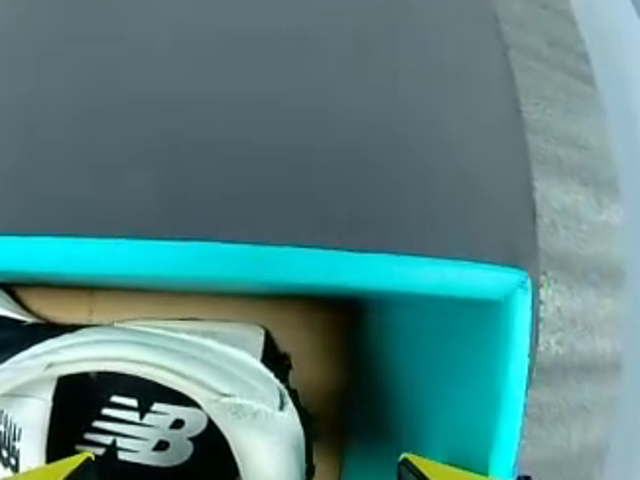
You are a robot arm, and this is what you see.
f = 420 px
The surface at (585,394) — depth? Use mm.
Depth: 268mm.

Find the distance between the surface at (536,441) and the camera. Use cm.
25.1cm or so.

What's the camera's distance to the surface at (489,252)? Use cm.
The surface at (489,252) sits about 25.9cm away.

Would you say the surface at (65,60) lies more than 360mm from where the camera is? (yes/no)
No

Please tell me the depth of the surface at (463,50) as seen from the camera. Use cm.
Looks like 28.6cm.

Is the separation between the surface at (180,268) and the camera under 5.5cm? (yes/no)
No

